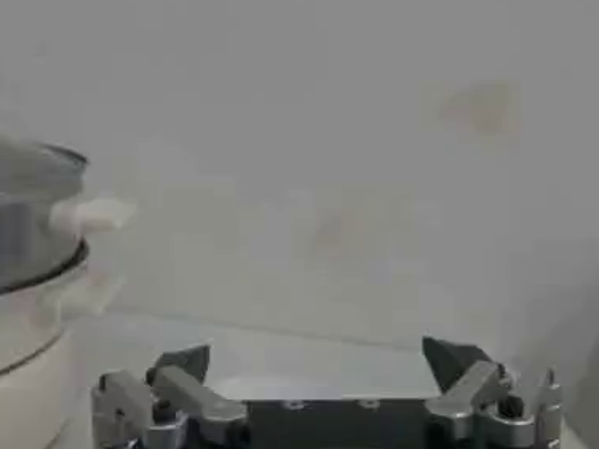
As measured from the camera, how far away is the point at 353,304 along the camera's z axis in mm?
674

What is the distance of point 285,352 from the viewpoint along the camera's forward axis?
0.625 m

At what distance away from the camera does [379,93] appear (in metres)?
0.622

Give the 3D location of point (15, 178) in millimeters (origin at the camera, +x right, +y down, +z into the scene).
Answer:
(-171, -28, 310)

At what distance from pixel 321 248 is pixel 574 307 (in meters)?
0.334

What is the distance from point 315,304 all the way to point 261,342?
8.7cm

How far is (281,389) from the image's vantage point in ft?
1.622

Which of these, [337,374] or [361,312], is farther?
[361,312]

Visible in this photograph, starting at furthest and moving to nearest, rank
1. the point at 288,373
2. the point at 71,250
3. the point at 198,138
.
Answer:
the point at 198,138
the point at 288,373
the point at 71,250

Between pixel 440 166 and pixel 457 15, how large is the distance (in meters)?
0.175

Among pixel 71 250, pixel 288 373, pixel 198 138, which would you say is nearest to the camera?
pixel 71 250

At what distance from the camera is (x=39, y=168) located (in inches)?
13.41

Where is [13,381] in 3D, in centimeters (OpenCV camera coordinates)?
(-18.9, 10.3, 33.8)

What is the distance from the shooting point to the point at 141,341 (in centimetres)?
60.5

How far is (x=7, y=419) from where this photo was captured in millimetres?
337

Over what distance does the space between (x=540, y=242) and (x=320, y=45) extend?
0.364 metres

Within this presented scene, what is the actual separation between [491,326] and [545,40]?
35.5cm

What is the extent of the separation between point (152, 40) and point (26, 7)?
0.508ft

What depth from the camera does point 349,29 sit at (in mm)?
608

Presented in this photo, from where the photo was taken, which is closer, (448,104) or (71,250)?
(71,250)

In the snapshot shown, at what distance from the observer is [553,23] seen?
23.62 inches

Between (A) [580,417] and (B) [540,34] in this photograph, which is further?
(A) [580,417]

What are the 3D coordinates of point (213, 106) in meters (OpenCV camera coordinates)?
(-0.104, -0.142, 0.629)
